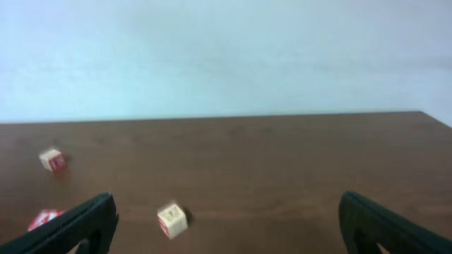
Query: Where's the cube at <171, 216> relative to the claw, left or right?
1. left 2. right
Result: 1.
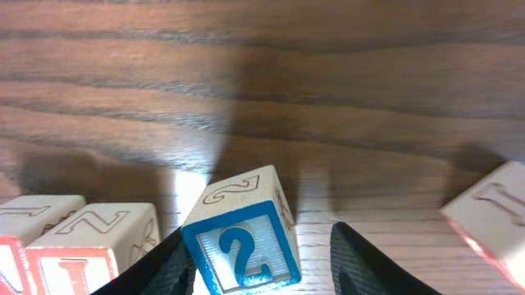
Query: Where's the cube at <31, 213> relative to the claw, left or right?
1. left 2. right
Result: 1.
